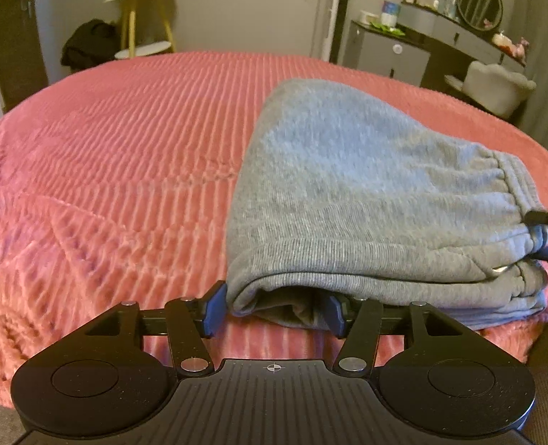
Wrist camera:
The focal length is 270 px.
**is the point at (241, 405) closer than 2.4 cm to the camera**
No.

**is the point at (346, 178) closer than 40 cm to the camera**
Yes.

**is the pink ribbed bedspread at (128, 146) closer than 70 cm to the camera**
Yes.

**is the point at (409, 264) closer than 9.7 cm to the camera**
No.

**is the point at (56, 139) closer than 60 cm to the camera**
Yes.

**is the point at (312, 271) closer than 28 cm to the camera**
Yes.

